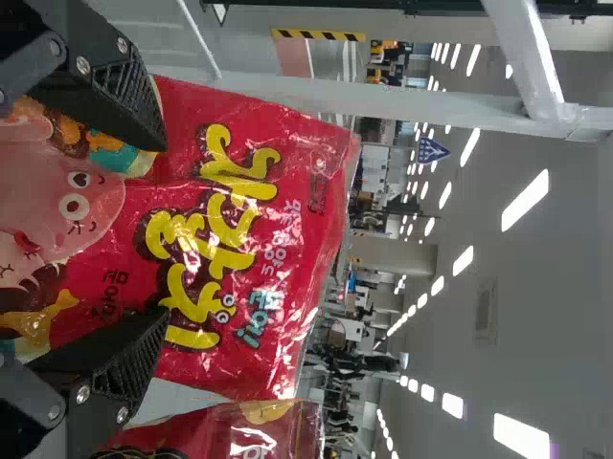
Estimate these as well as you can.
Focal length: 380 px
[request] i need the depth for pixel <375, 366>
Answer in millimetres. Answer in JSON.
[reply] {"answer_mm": 3839}
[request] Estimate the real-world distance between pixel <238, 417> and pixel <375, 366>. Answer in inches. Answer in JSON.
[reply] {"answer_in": 156.5}
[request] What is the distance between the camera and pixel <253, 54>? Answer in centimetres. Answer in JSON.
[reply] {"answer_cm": 280.0}
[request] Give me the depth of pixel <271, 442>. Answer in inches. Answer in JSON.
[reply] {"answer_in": 6.4}
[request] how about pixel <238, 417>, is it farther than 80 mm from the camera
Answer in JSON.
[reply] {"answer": true}
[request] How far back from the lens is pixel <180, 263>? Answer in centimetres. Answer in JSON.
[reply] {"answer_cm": 15.9}
